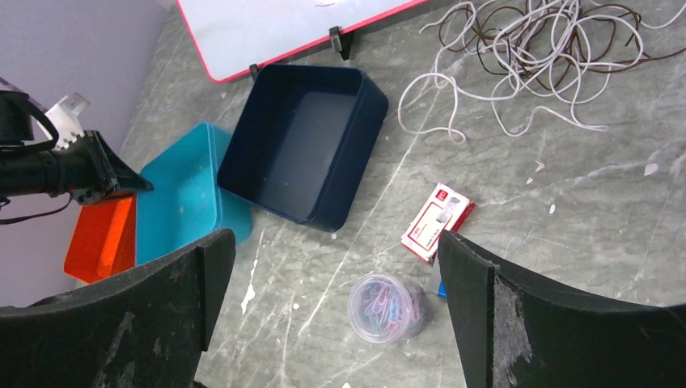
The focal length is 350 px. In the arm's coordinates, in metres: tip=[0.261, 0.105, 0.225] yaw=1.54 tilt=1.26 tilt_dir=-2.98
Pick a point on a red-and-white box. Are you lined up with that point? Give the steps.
Red-and-white box: at (446, 209)
Going straight down, the gripper lands at: (464, 278)
Gap right in the picture ~ -0.006 m
Gap up in the picture ~ 0.063 m
Picture right, in the arm's axes = (cos(yaw), sin(yaw)) = (cos(1.54), sin(1.54)) = (0.031, 1.000)
Picture up, in the arm's axes = (-sin(yaw), cos(yaw)) = (-1.000, 0.031)
Move = gap right * picture right + gap up * picture up = -0.006 * (0.031, 1.000) + 0.063 * (-1.000, 0.031) = (-0.063, -0.004) m
Goal = tip + move = (0.261, 0.105) + (-0.063, -0.004) = (0.198, 0.101) m
Length of the move = sqrt((-0.063)**2 + (-0.004)**2) = 0.063 m
Lined up (within 0.02 m)? 0.063 >= 0.02, so no
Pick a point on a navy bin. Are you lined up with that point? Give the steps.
Navy bin: at (294, 163)
Going straight down, the gripper lands at: (464, 278)
Gap right in the picture ~ -0.210 m
Gap up in the picture ~ 0.164 m
Picture right, in the arm's axes = (cos(yaw), sin(yaw)) = (cos(1.54), sin(1.54)) = (0.031, 1.000)
Picture up, in the arm's axes = (-sin(yaw), cos(yaw)) = (-1.000, 0.031)
Move = gap right * picture right + gap up * picture up = -0.210 * (0.031, 1.000) + 0.164 * (-1.000, 0.031) = (-0.171, -0.205) m
Goal = tip + move = (0.261, 0.105) + (-0.171, -0.205) = (0.090, -0.100) m
Length of the move = sqrt((-0.171)**2 + (-0.205)**2) = 0.267 m
Lined up (within 0.02 m)? 0.267 >= 0.02, so no
